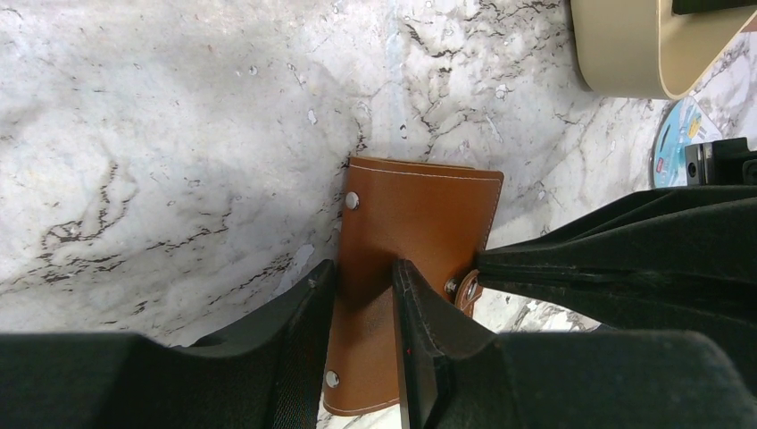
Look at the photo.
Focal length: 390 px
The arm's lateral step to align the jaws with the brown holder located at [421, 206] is 0.9 inches right.
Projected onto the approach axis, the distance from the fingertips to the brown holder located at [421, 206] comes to 0.7 inches.
